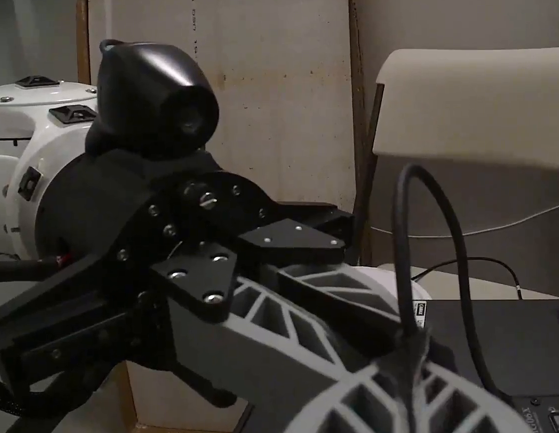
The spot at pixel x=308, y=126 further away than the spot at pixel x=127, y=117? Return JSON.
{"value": true}

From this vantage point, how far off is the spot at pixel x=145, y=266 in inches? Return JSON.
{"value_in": 7.2}

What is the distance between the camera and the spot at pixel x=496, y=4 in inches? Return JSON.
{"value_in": 38.6}

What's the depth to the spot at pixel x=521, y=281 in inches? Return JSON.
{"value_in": 45.6}

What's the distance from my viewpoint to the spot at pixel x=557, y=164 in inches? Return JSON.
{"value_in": 28.7}

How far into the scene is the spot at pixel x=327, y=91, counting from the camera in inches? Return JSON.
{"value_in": 40.2}

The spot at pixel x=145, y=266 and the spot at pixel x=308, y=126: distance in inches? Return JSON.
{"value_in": 35.2}

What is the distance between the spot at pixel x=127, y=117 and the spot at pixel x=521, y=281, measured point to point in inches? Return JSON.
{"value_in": 46.9}

